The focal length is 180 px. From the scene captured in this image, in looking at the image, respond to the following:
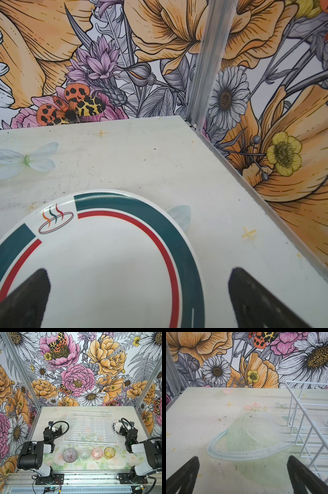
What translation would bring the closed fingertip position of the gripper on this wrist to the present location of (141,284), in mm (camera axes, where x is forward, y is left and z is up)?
(61, 5, -41)

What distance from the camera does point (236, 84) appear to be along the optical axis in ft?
1.301

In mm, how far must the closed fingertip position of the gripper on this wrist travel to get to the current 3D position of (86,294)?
90

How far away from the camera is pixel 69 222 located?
0.178 meters

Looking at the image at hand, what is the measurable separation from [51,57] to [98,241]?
0.342 metres

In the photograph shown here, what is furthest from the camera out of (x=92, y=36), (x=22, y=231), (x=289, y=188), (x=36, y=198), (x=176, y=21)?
(x=176, y=21)

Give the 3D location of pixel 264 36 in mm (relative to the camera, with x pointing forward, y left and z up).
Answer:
(333, -158, 192)

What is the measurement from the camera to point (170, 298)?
14.2cm

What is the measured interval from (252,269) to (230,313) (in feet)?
0.176

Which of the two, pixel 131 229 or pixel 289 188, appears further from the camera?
pixel 289 188

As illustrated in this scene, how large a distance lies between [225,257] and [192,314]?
9.2 centimetres

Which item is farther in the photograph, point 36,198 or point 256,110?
point 256,110

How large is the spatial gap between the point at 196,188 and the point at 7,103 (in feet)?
1.333

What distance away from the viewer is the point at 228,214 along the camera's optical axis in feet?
0.852

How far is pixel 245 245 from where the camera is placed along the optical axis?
227 mm

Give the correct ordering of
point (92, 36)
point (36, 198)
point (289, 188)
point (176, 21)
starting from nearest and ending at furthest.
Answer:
point (36, 198) < point (289, 188) < point (92, 36) < point (176, 21)

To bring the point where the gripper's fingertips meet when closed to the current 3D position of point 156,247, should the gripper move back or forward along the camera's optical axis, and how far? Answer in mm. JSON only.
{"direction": "forward", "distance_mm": 82}

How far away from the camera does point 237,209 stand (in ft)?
0.879

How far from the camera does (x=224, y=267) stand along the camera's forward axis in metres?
0.202

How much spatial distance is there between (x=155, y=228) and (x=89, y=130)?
0.902 feet

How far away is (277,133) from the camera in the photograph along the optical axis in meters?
0.326

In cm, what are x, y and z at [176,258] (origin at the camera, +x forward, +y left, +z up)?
(16.4, -1.0, -8.0)

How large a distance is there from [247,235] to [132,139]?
248 millimetres

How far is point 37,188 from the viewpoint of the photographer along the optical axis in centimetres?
24.3

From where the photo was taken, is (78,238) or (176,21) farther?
(176,21)

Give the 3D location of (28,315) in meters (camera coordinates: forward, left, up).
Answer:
(0.065, 0.055, -0.058)

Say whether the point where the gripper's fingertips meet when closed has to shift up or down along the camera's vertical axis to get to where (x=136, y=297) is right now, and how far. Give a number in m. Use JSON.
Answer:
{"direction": "down", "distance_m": 0.048}
